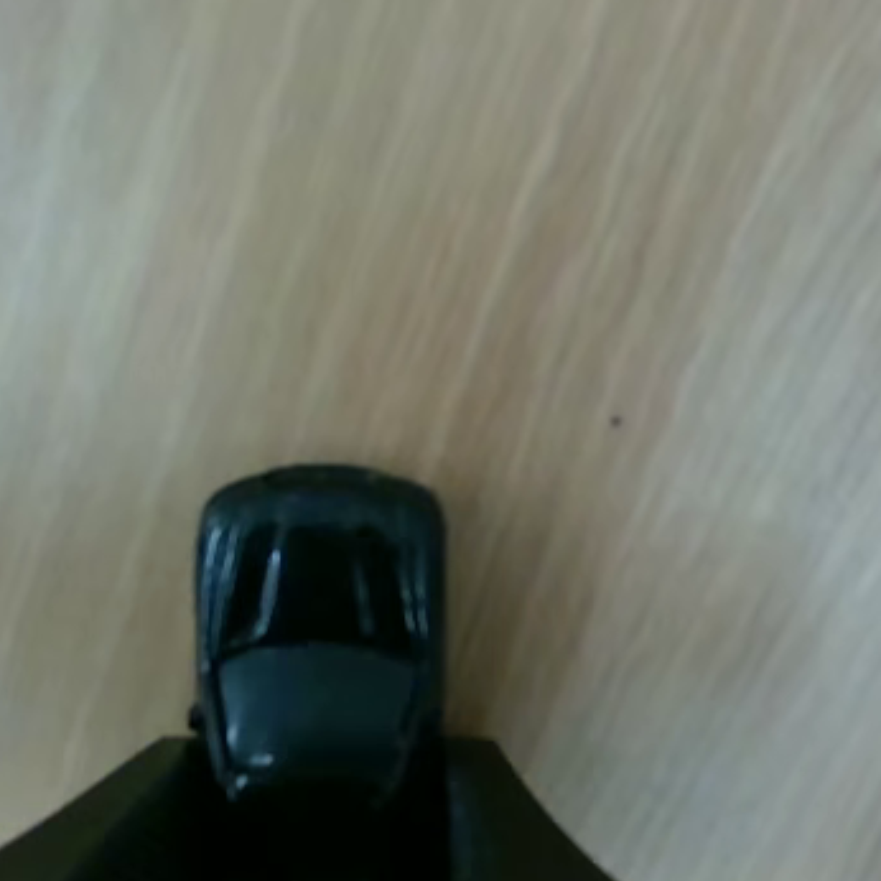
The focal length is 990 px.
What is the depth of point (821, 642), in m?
0.12
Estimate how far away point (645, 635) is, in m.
0.12
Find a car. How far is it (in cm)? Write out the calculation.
Location: (319, 584)
Edge pixels: (212, 770), (441, 770)
Apparent span = 441 - 212 = 229 px
Physical span: about 2.4 cm
Distance from the camera = focal length * physical span / apparent span = 990 * 2.4 / 229 = 10.4 cm
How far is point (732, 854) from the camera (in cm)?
12.7
